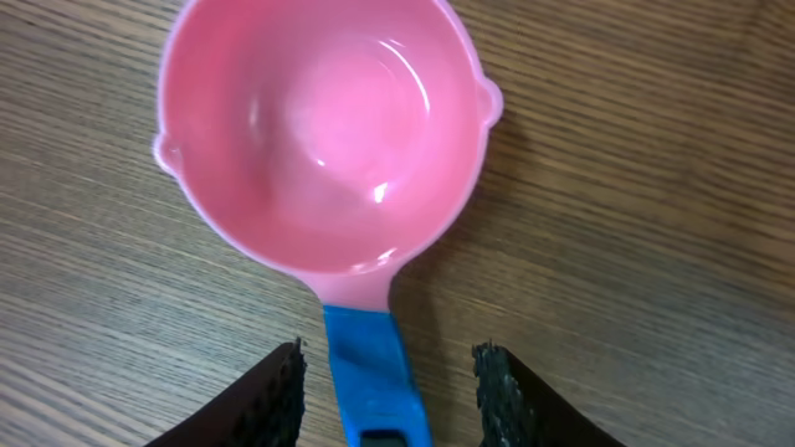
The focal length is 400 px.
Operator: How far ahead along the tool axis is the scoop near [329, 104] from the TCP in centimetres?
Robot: 5.3
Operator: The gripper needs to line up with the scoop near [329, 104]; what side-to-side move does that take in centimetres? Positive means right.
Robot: -2.0
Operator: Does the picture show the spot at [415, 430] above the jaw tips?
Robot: no
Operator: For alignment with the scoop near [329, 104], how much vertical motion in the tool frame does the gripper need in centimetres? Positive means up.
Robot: +5.1
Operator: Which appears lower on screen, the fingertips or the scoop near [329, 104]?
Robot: the fingertips
